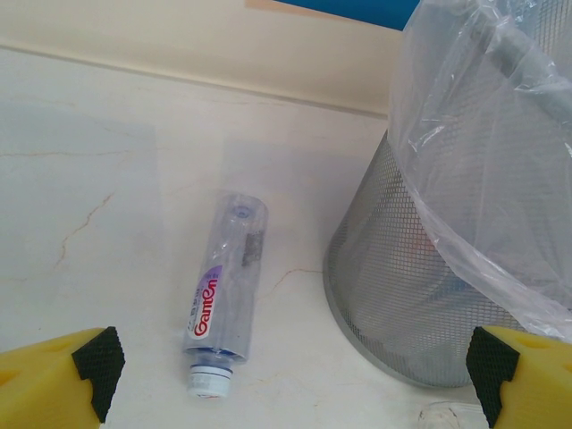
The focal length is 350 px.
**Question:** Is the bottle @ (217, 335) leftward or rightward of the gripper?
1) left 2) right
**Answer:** 1)

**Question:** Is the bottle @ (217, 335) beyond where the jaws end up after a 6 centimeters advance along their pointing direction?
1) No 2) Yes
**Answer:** 2)

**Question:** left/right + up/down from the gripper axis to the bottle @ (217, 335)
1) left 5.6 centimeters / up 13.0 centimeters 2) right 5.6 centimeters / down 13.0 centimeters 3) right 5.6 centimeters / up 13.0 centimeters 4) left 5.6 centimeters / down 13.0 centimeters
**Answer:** 4)

